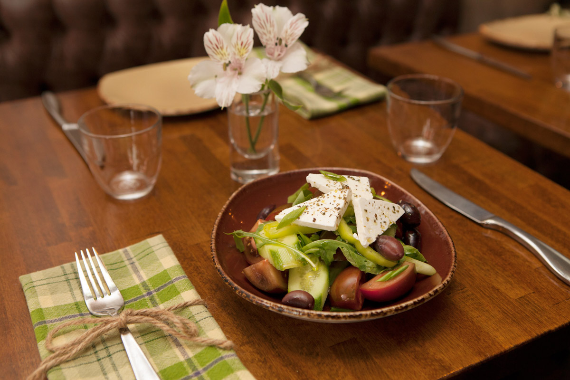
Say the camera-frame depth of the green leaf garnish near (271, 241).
602 millimetres.

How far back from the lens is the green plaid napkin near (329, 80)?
1001 millimetres.

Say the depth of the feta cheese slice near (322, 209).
606 millimetres.

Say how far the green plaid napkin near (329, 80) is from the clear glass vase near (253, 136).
274 millimetres.

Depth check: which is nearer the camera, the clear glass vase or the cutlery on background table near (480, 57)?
The clear glass vase.

